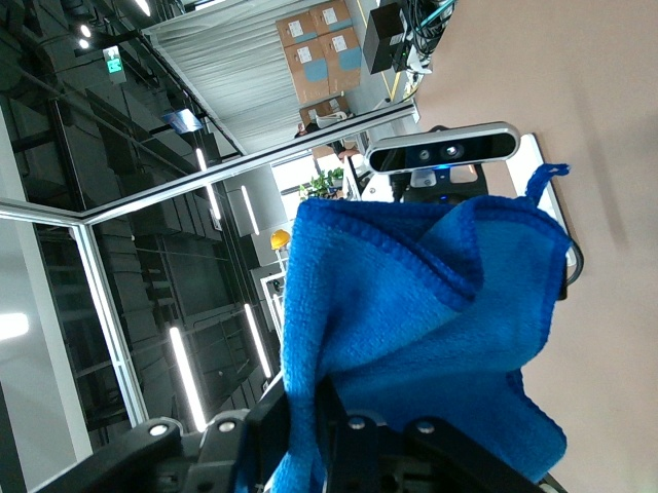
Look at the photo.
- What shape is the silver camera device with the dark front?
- It is a long, narrow bar with rounded ends.
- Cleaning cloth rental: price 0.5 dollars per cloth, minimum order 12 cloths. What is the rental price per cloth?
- The rental price is 0.5 dollars per cloth.
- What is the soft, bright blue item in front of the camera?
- It is a cloth towel.
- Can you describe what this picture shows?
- A robot gripper holds up a blue towel in an indoor workspace, with a silver camera device behind it, cardboard boxes in the background and long lights on a dark ceiling.
- how far is the spot at pixel (208, 459) from the towel located at (432, 298) in real life
- 0.078 m
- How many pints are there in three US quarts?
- Six pints
